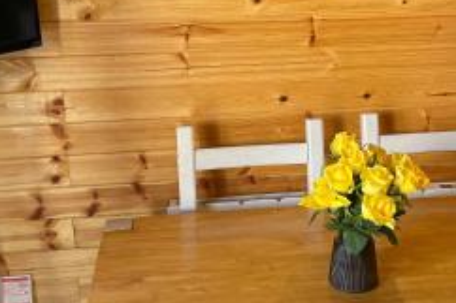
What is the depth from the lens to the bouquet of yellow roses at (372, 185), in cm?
142.7
